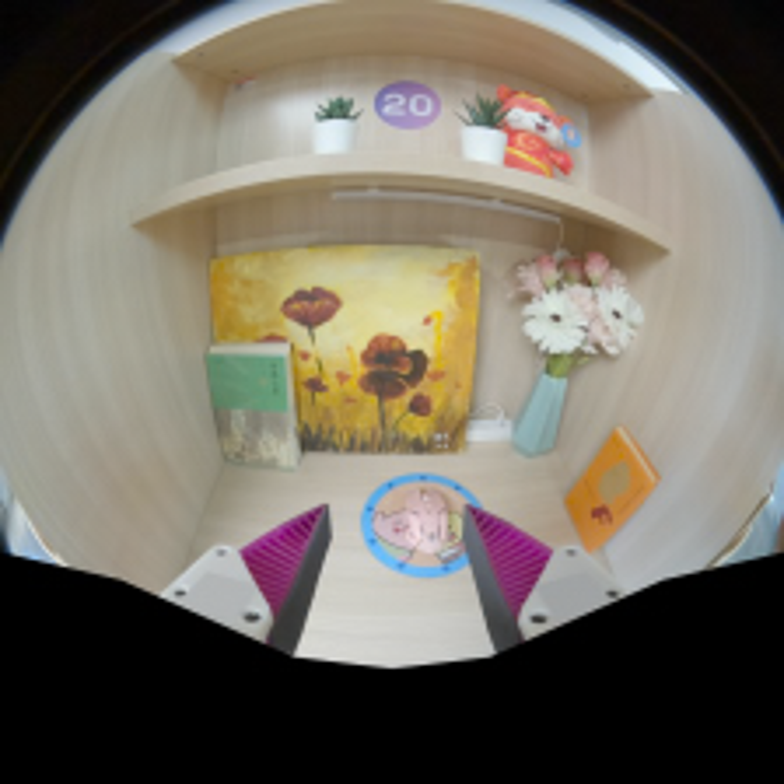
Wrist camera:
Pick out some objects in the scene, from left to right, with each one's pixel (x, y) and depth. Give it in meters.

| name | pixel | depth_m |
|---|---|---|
| green book | [250, 383] | 0.511 |
| yellow flower painting | [383, 337] | 0.526 |
| round blue coaster | [386, 554] | 0.437 |
| white power strip | [477, 428] | 0.662 |
| pink and white flower | [526, 278] | 0.463 |
| light blue vase | [537, 428] | 0.559 |
| pink and white flower | [547, 267] | 0.419 |
| pink and white flower | [572, 271] | 0.432 |
| pink and white flower | [582, 295] | 0.404 |
| pink and white flower | [596, 264] | 0.374 |
| pink and white flower | [600, 337] | 0.402 |
| pink and white flower | [614, 278] | 0.383 |
| orange book | [621, 474] | 0.374 |

